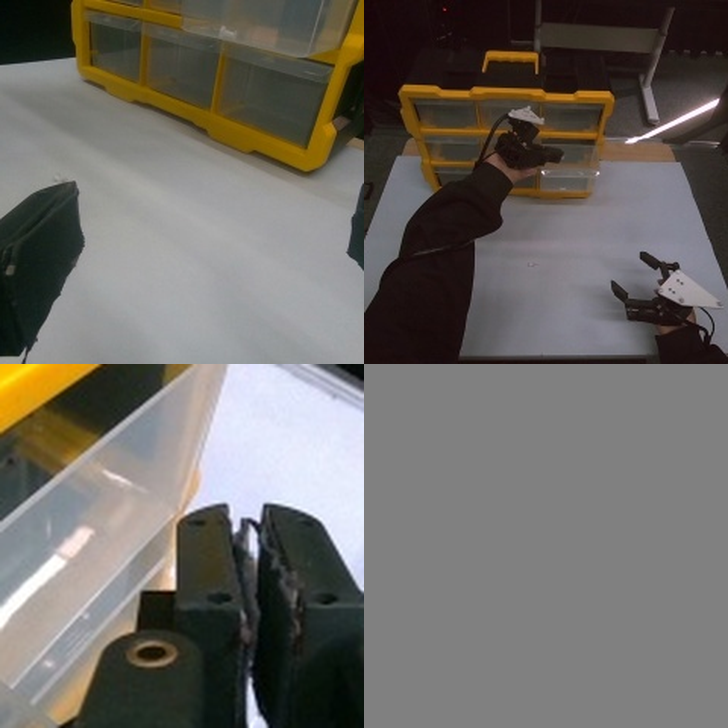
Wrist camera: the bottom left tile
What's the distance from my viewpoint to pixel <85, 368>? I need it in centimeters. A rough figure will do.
about 14 centimeters
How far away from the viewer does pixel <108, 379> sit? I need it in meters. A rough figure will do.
about 0.21 meters
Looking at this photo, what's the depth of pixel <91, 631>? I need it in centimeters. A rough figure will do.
about 21 centimeters
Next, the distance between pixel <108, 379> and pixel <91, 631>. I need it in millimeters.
about 89 millimeters
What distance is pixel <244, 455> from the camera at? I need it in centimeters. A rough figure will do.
about 43 centimeters
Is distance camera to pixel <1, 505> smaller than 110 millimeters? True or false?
false
